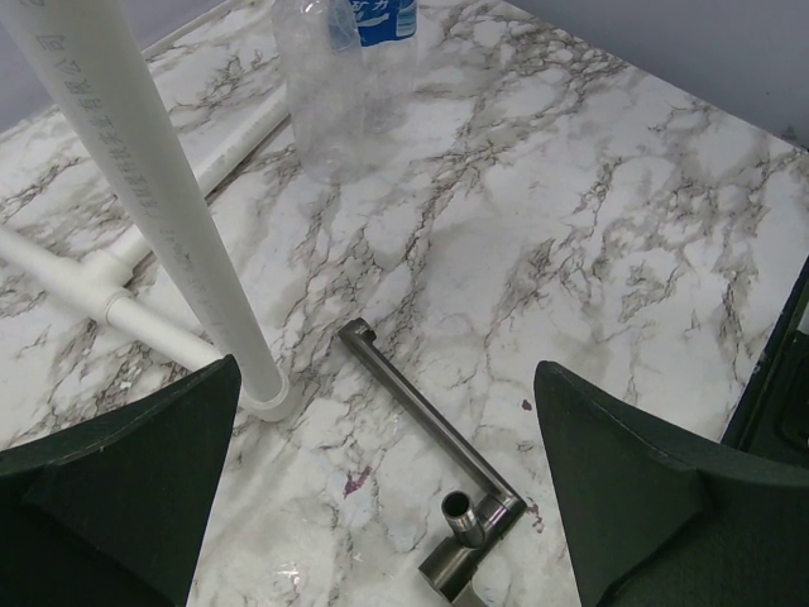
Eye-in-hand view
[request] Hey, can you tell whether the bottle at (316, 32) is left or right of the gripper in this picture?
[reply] Left.
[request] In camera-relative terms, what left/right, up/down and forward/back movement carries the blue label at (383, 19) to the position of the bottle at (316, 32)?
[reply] 4.5 centimetres left / 5.1 centimetres down / 7.1 centimetres back.
